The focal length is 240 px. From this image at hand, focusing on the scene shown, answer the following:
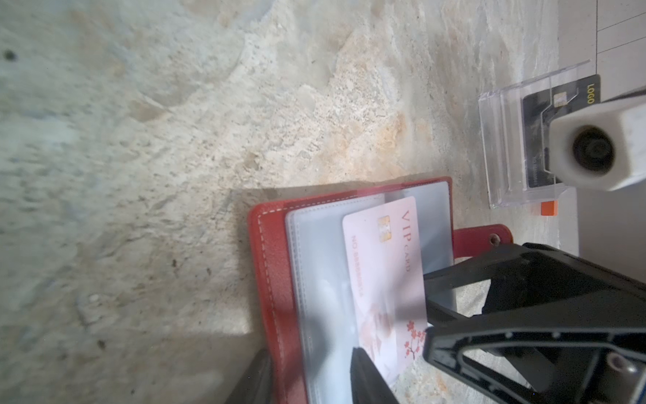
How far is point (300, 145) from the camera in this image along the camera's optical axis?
0.354 ft

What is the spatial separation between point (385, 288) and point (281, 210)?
0.228 feet

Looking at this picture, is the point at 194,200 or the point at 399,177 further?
the point at 399,177

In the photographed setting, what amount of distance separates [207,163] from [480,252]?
0.172m

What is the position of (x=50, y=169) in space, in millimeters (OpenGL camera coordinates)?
(-68, 8, -58)

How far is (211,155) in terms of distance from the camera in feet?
0.274

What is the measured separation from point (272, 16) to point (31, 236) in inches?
4.06

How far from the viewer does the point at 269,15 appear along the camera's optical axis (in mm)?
102

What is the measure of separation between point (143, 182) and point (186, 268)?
2.8cm

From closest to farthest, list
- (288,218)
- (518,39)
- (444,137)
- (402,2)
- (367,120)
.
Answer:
1. (288,218)
2. (367,120)
3. (402,2)
4. (444,137)
5. (518,39)

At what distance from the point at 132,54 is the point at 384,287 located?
0.128m

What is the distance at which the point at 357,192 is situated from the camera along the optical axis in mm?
116

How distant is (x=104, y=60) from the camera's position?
0.067m

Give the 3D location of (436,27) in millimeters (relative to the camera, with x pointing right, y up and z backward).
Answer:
(84, 120, -195)

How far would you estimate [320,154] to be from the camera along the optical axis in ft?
0.378

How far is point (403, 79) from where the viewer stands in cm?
16.4

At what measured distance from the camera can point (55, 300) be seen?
57 mm

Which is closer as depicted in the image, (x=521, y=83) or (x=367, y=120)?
(x=367, y=120)

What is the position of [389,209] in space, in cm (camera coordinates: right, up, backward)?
(3.4, -0.4, -12.9)

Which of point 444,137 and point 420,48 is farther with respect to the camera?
point 444,137

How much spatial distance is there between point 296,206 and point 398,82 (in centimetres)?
11.3

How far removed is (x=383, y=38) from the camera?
15.1 centimetres

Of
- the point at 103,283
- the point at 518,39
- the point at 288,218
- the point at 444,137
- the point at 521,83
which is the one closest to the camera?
the point at 103,283
